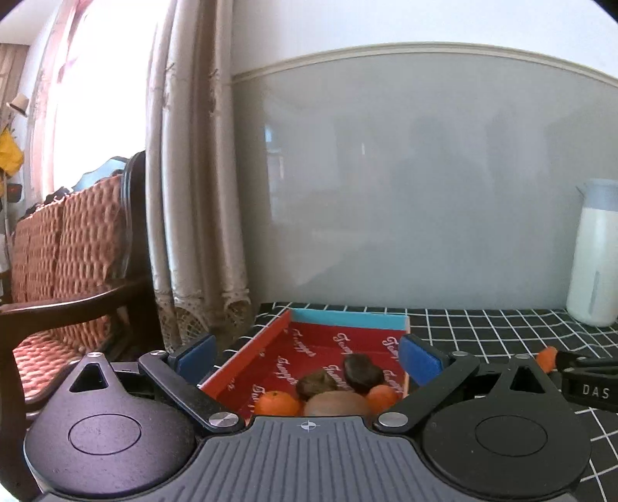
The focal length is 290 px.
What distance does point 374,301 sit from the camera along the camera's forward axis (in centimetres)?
57.6

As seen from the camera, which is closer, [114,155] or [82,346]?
[82,346]

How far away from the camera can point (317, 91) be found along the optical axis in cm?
52.9

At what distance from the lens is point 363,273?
575mm

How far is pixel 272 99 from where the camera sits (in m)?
0.564

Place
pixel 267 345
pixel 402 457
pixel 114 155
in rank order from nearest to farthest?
pixel 402 457, pixel 267 345, pixel 114 155

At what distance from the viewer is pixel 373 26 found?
463mm

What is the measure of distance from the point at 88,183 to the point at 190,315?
65.7cm

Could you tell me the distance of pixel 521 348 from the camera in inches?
12.93

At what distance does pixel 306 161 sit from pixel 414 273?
1.028 ft

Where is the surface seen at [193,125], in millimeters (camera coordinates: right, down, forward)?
(-245, -300, 519)

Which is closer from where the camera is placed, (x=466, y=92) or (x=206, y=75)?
(x=466, y=92)

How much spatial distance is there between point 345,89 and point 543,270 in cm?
54.9

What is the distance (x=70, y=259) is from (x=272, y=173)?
0.695 m

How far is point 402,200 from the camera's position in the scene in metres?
0.523

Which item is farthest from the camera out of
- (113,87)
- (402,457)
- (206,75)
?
(113,87)

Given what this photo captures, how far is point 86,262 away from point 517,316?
3.367ft

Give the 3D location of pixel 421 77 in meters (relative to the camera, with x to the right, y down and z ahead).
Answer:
(0.224, -0.383, 0.454)

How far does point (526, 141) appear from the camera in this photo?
410 mm

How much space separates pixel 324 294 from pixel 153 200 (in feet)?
1.334

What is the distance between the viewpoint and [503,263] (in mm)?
475

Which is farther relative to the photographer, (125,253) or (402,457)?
(125,253)

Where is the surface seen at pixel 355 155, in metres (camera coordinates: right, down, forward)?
(0.089, -0.223, 0.535)
